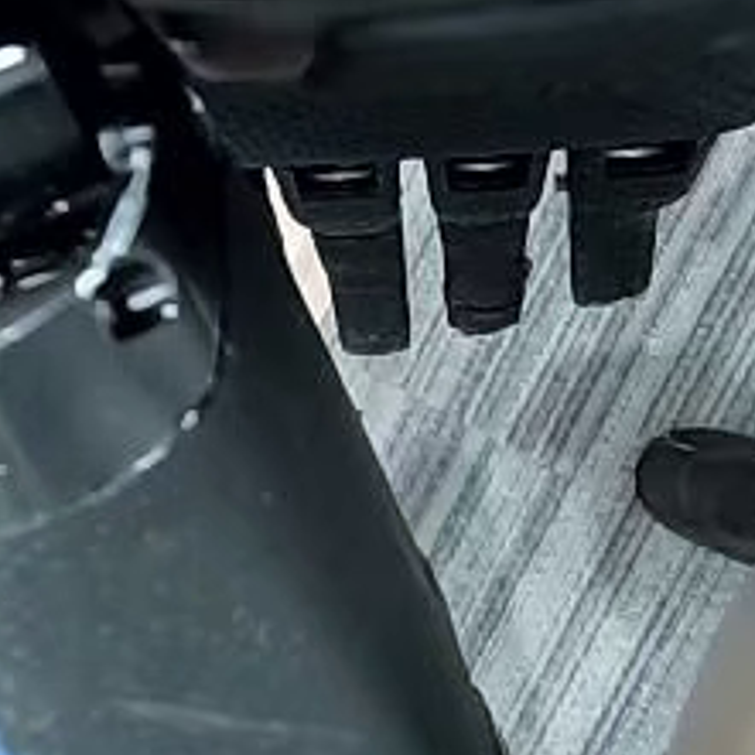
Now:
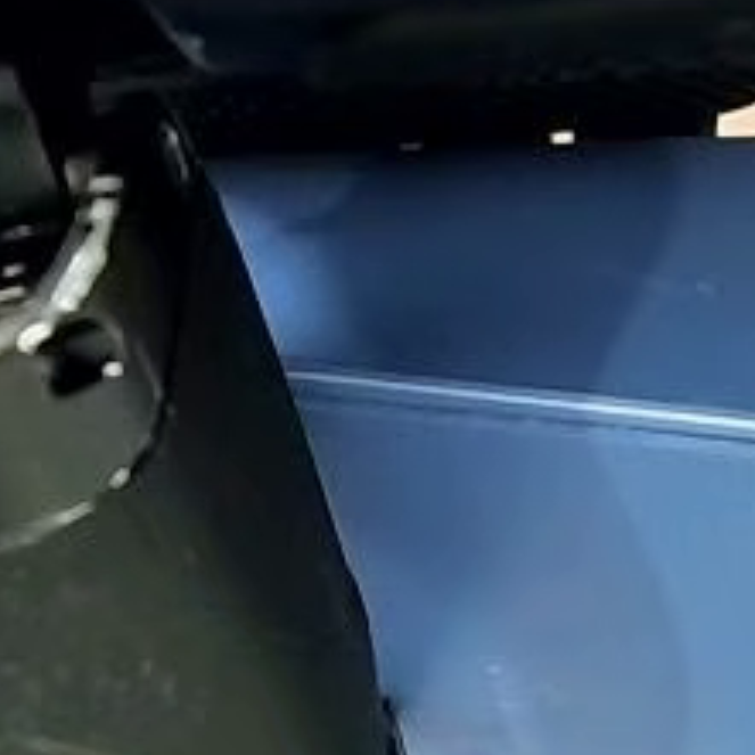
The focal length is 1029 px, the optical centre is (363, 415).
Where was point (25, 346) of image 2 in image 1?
moved
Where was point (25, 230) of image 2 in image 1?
on the gripper
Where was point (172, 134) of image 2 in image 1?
on the gripper
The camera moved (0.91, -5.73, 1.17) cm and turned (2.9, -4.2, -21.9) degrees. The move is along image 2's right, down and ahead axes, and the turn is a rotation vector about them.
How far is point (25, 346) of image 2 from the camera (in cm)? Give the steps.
In image 1: it moved, so can't triangulate
Estimated depth: about 5.5 cm
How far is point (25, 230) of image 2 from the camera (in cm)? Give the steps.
In image 1: it moves with the camera, so can't triangulate
Estimated depth: about 6.0 cm
